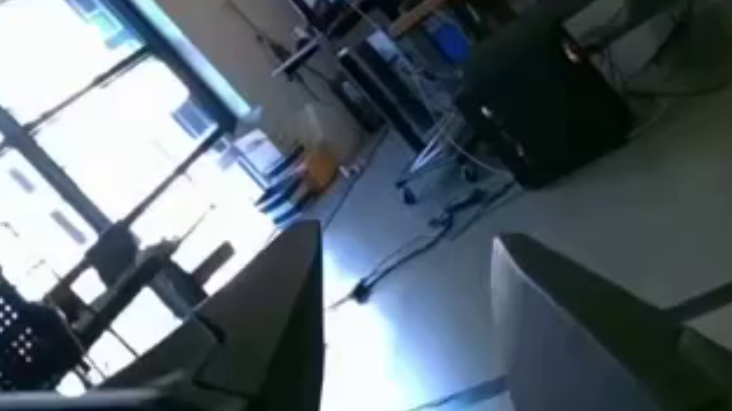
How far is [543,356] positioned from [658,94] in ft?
9.636

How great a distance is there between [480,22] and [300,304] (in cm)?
294.3

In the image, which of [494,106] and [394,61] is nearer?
[494,106]

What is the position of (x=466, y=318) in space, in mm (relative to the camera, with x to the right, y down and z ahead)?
(323, 361, 2514)

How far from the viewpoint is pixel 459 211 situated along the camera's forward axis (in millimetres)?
3172

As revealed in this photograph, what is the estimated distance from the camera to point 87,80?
13.806 ft

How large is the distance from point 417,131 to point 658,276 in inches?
74.09

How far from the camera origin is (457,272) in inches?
110.88

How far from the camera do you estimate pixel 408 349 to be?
2.636 metres

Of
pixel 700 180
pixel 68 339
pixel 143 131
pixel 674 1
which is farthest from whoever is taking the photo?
pixel 143 131

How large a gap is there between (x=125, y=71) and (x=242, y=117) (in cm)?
74.3

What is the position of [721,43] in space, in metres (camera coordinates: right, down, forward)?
(1.300, -0.597, 2.752)

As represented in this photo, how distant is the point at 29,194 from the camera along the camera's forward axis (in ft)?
12.423

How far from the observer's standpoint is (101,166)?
4108mm

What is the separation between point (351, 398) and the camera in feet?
8.677

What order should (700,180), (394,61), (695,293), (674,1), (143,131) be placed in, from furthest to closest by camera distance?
1. (143,131)
2. (394,61)
3. (674,1)
4. (700,180)
5. (695,293)

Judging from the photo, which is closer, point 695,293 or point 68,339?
point 695,293

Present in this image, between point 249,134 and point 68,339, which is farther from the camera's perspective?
point 249,134

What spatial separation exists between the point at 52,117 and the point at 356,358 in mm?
2274

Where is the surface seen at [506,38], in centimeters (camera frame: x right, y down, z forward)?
(50.0, -60.1, 268.6)

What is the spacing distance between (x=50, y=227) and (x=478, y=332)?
2.401 m

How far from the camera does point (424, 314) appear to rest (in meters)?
2.750

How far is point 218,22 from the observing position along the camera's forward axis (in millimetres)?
4525
